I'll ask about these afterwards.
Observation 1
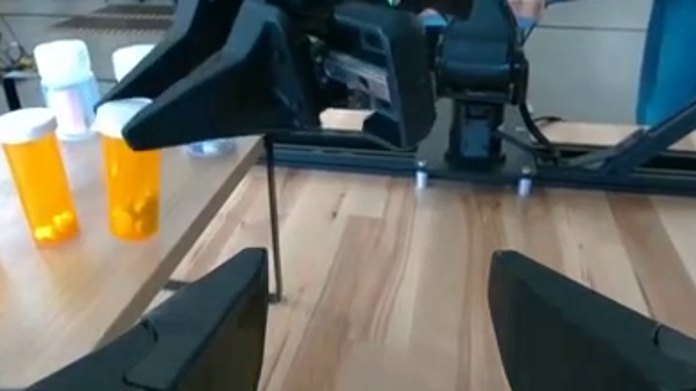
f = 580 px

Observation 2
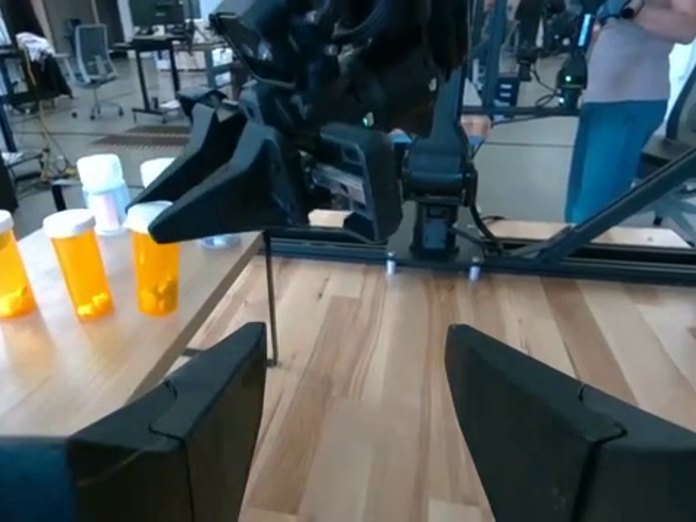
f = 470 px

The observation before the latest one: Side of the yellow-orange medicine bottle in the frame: left.
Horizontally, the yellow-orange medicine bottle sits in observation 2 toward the left.
